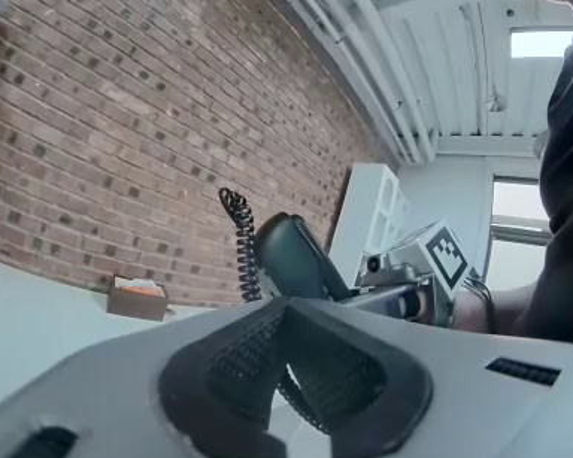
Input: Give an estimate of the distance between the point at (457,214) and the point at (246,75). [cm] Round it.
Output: Estimated: 253 centimetres.
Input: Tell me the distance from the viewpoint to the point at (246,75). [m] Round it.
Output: Depth: 0.96 metres.
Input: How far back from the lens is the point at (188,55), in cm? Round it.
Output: Roughly 74 centimetres from the viewpoint.
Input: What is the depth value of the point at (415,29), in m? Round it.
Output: The camera is 1.18 metres from the point at (415,29).
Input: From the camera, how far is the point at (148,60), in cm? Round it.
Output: About 64 centimetres.
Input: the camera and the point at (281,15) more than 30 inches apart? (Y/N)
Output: Y
